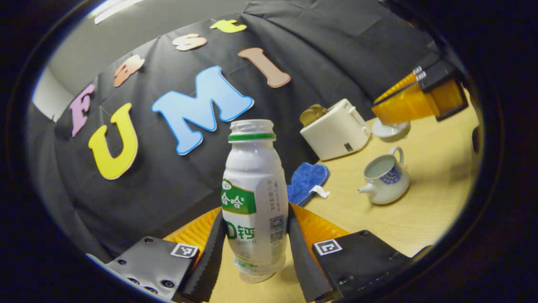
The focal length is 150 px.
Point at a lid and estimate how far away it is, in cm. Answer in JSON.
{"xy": [248, 130], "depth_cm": 11.3}
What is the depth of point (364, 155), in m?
0.377
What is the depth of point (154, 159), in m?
0.521
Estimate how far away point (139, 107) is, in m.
0.559
